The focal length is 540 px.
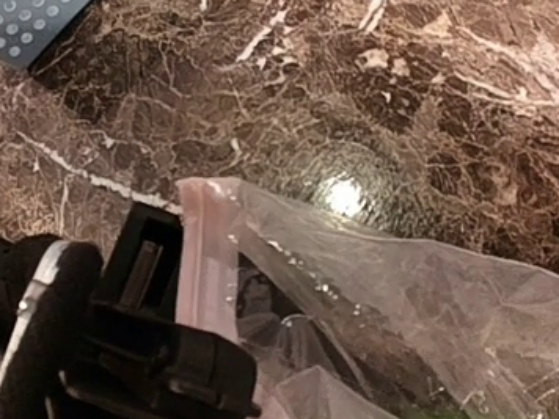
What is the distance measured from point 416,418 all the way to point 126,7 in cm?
32.1

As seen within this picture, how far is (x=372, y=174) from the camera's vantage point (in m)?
0.24

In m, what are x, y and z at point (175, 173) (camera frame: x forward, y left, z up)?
(0.287, 0.057, 0.020)

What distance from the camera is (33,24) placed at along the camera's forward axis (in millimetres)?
360

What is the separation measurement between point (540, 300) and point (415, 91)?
0.355 feet

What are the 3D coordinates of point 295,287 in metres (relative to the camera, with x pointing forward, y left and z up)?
(0.232, -0.007, -0.034)

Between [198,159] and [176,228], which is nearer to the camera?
[176,228]

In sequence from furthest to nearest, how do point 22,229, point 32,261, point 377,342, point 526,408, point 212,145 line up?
point 22,229 → point 212,145 → point 377,342 → point 526,408 → point 32,261

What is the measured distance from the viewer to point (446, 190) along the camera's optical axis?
0.22 metres

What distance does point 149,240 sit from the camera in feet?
0.48

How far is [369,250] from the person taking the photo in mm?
225

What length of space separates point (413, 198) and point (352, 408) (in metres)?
0.09

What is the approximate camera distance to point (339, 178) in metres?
0.24

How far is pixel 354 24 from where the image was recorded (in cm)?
26.4

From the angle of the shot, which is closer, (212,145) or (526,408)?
(526,408)

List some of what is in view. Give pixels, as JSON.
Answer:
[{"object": "pink zip strip", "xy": [208, 264]}]

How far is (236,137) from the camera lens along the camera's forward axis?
27.6cm

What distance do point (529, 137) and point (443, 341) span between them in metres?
0.09
